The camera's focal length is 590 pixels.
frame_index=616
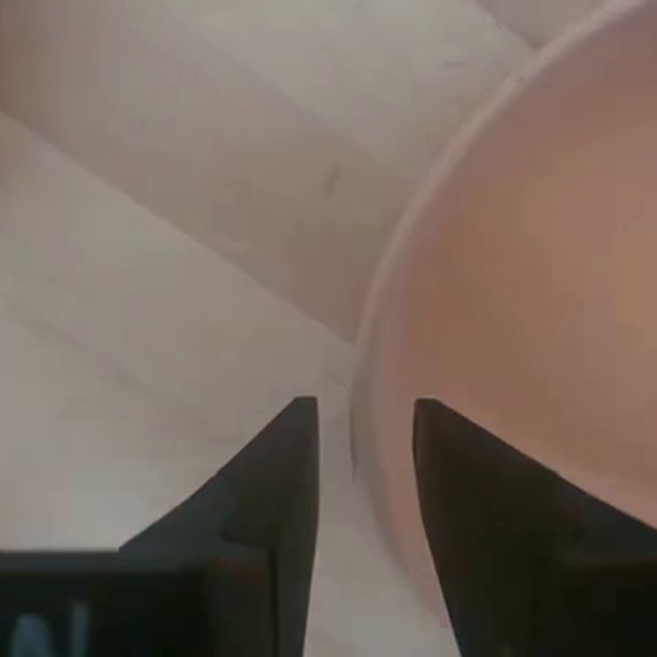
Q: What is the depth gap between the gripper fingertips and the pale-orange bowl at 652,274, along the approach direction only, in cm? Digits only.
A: 4.8
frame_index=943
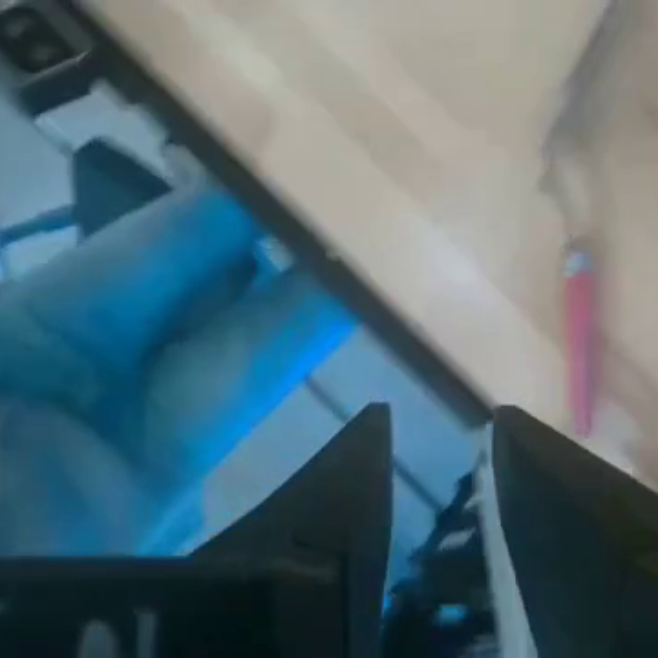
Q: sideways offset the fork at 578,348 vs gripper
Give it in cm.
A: 7.1 to the right
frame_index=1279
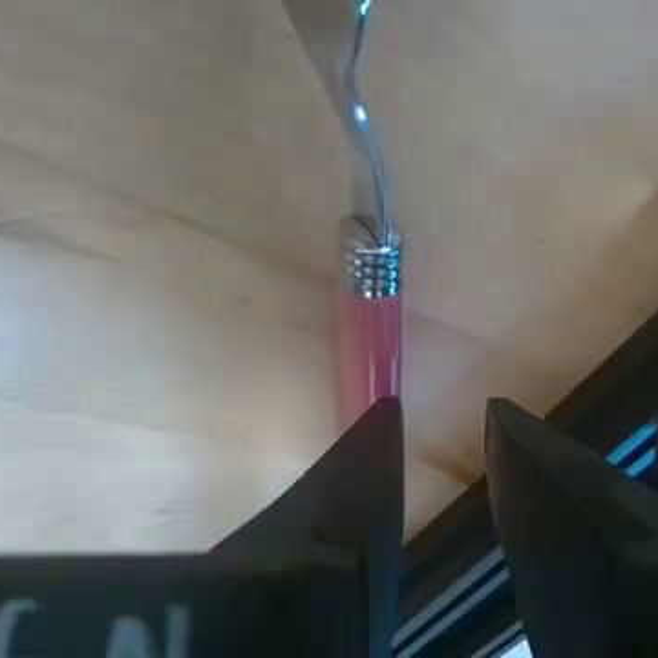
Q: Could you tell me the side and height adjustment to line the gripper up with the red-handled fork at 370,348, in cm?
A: 1.6 to the left / 1.1 up
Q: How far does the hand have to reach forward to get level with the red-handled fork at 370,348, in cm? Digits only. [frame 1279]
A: 1.3
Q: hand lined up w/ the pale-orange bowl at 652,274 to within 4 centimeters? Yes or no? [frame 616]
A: No
